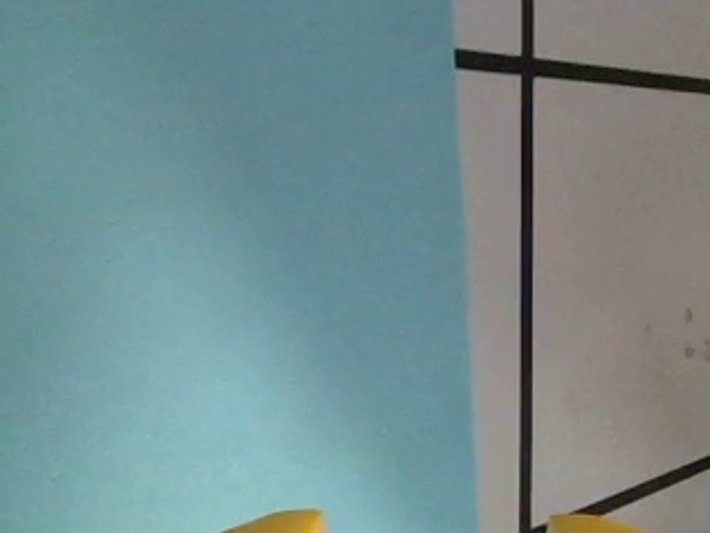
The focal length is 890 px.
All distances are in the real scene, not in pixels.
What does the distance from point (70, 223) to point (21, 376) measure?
0.022 meters

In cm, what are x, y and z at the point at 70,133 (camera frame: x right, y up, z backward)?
(-3.9, 1.8, -12.4)

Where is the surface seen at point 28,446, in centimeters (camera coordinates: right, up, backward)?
(-4.4, -2.4, -12.5)

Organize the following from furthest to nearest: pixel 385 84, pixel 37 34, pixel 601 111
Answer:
pixel 601 111
pixel 385 84
pixel 37 34

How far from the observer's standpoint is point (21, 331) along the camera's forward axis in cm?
12.3

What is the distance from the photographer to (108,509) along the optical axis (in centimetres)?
13.2

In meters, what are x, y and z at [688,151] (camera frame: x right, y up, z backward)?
(0.084, 0.029, -0.218)

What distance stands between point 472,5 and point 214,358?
0.273 ft

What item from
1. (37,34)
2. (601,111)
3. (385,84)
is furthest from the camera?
(601,111)

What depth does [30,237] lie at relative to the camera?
4.81 inches

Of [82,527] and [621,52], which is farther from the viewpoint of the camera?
[621,52]

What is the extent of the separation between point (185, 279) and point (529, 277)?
0.257ft

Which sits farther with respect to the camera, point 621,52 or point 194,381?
point 621,52

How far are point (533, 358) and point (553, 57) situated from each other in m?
0.064

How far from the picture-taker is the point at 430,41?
0.163 m

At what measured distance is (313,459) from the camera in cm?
15.4

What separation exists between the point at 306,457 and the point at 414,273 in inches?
1.51

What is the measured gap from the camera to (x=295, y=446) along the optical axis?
0.152 metres

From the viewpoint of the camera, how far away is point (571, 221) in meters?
0.192

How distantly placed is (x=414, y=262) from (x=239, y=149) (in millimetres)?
42

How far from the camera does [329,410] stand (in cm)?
15.5

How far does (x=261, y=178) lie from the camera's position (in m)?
0.143

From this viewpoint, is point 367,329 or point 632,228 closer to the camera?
point 367,329
